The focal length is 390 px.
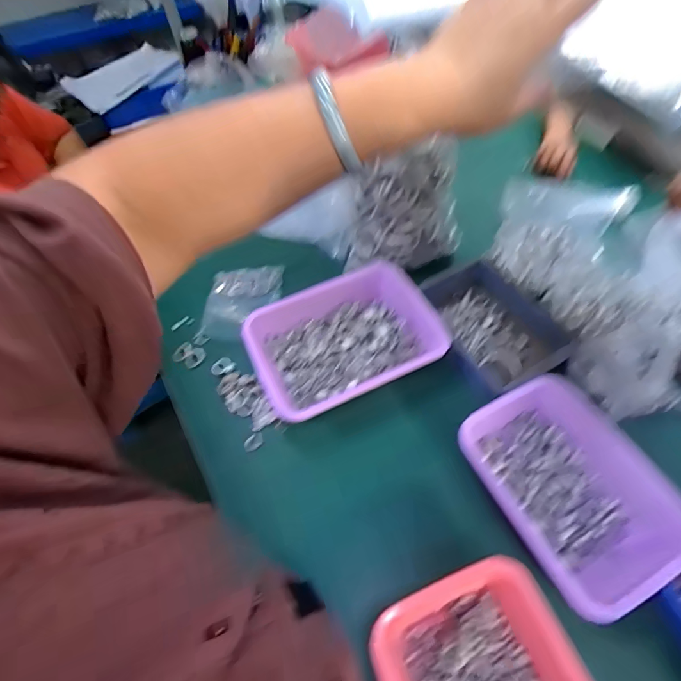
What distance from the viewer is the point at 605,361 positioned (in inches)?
24.56

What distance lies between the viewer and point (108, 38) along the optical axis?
5.304 ft

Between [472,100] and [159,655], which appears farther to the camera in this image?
[472,100]

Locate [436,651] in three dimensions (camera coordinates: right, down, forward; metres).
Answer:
(0.113, 0.366, 0.454)

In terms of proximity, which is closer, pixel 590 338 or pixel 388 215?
pixel 590 338

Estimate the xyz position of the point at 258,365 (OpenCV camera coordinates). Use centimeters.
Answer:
(-14.1, 4.3, 66.9)

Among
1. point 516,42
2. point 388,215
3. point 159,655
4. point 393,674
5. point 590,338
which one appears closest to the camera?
point 159,655

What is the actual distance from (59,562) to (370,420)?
0.497 meters

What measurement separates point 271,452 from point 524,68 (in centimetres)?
56.5

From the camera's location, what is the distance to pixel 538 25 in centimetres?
23.4

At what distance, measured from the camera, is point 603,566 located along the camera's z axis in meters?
0.485

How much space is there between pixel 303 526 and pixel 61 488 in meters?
0.482

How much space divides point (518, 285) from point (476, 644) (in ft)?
1.747

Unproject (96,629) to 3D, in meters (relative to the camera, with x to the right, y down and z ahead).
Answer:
(-0.107, 0.127, 0.170)

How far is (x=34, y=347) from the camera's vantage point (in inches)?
7.29

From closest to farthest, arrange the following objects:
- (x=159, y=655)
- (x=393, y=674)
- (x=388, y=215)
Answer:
(x=159, y=655) < (x=393, y=674) < (x=388, y=215)

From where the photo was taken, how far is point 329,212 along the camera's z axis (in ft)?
3.029

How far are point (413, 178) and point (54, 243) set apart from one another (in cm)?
59.2

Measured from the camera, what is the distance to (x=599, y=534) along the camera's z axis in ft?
1.697

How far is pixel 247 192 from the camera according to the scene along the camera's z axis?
248 millimetres

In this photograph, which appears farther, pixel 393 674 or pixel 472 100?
pixel 393 674

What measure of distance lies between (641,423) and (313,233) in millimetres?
776

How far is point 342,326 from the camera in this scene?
69.9 centimetres
